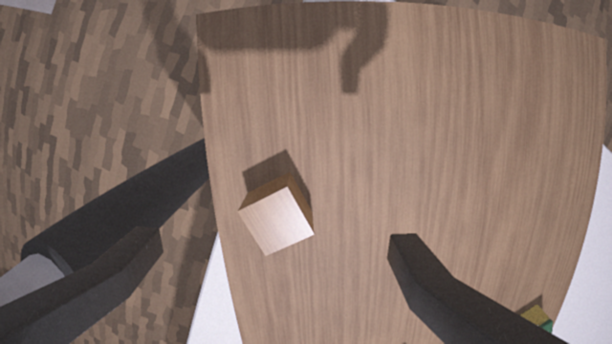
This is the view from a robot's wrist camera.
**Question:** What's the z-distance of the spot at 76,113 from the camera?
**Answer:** 95.4 centimetres

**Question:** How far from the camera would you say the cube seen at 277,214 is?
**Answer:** 18.1 centimetres

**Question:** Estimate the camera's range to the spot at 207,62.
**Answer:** 19.0 centimetres

